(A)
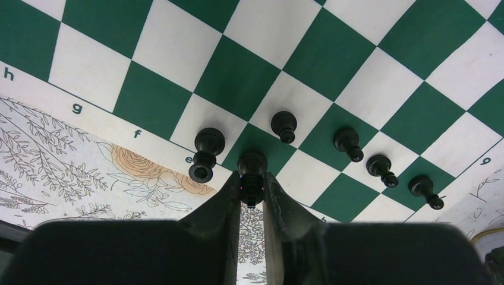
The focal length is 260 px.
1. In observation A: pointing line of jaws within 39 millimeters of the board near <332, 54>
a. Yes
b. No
b
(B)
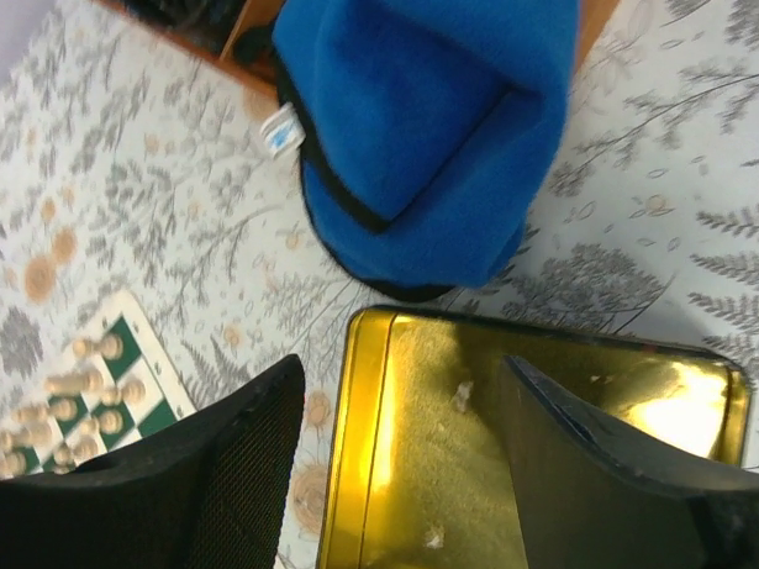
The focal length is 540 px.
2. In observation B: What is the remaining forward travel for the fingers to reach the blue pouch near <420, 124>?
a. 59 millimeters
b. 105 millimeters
b
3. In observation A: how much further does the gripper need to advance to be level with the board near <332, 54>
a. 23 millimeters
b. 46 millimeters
b
